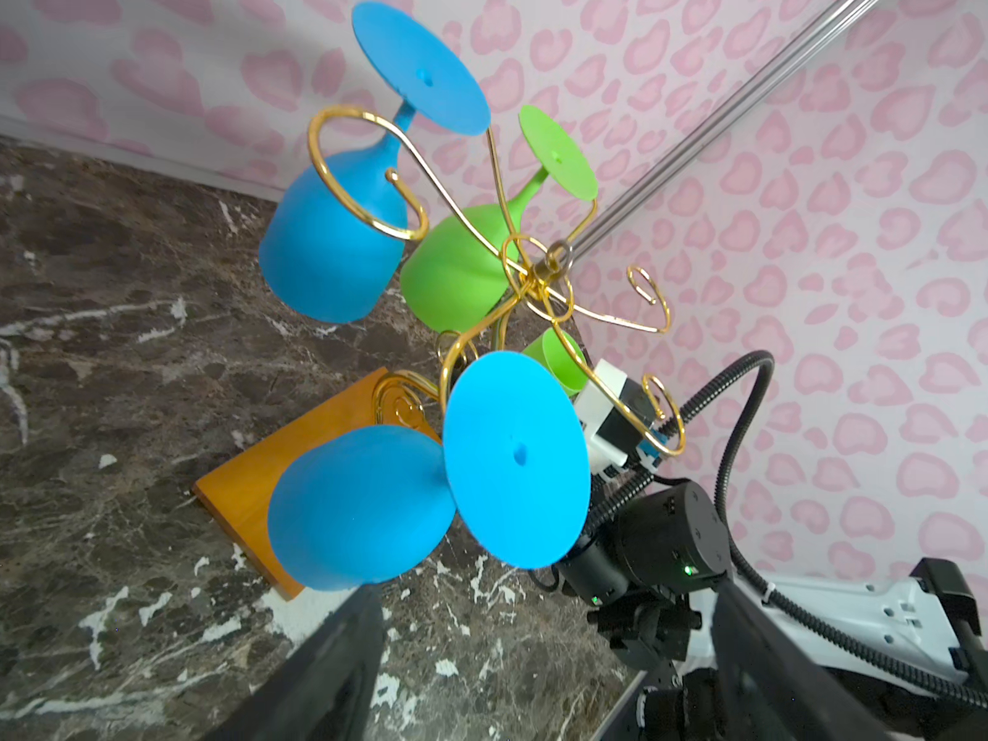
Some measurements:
1. I'm teleoperating. How do I nudge the gripper in its own frame to get to the gold rack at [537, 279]? A rough figure will do.
left: 0 centimetres; up: 2 centimetres; forward: 18 centimetres
